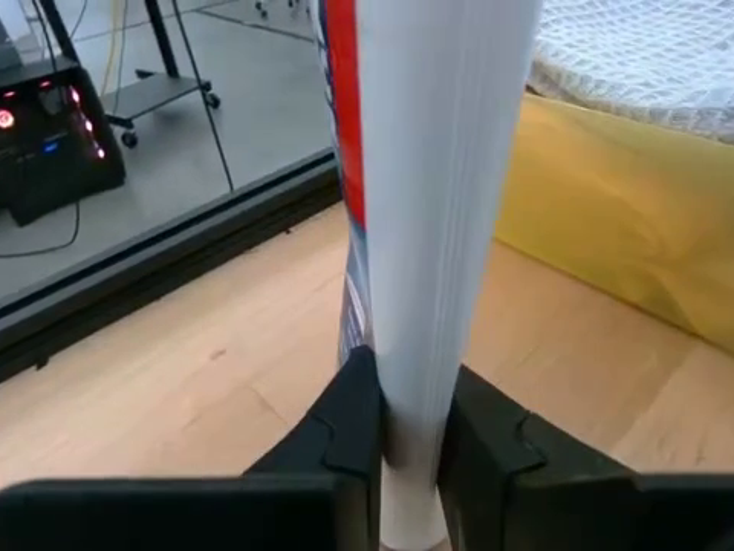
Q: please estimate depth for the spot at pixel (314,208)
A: ~243mm
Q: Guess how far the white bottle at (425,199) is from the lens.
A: ~57mm
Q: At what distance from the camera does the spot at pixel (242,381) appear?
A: ~168mm
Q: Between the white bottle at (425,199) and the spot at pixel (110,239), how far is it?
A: ~1994mm
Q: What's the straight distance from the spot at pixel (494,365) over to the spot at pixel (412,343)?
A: ~104mm
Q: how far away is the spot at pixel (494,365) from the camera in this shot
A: ~166mm
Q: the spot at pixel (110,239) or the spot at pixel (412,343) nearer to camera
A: The spot at pixel (412,343)
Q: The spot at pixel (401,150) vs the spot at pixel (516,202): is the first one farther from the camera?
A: No
